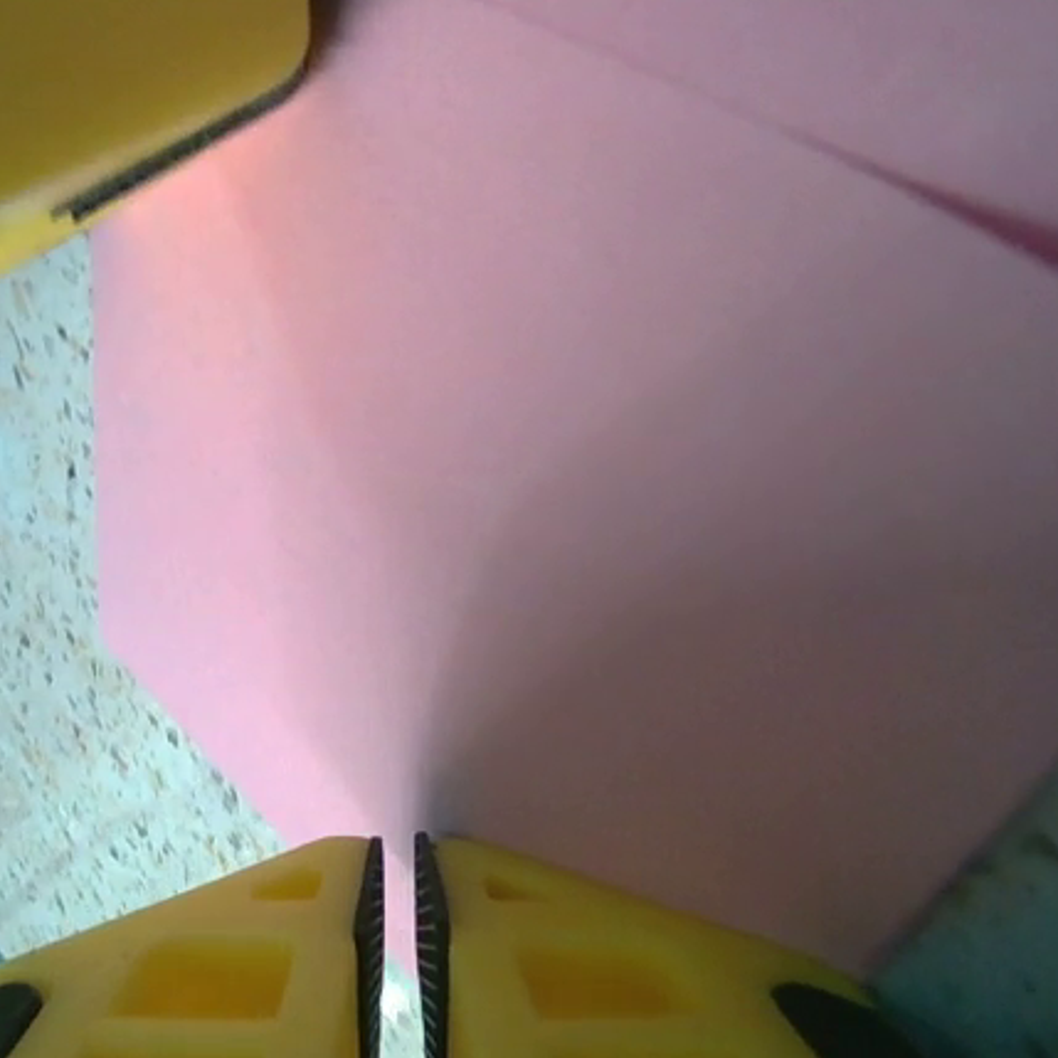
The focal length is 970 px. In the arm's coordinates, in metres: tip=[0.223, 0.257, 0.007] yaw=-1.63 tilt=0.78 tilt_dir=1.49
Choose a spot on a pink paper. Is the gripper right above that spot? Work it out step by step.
Pink paper: pixel (595, 501)
Going straight down, the gripper lands at: (431, 861)
Gap right in the picture ≈ 0.015 m
Gap up in the picture ≈ 0.044 m
Picture right, in the arm's axes = (cos(yaw), sin(yaw)) = (cos(-1.63), sin(-1.63)) = (-0.059, -0.998)
Picture up, in the arm's axes = (-sin(yaw), cos(yaw)) = (0.998, -0.059)
Move = gap right · picture right + gap up · picture up = 0.015 · (-0.059, -0.998) + 0.044 · (0.998, -0.059) = (0.043, -0.018) m
Target = tip + move = (0.223, 0.257) + (0.043, -0.018) = (0.266, 0.239) m
Distance to move = √(0.043² + (-0.018)²) = 0.047 m
Lined up (within 0.02 m)? 0.047 ≥ 0.02, so no
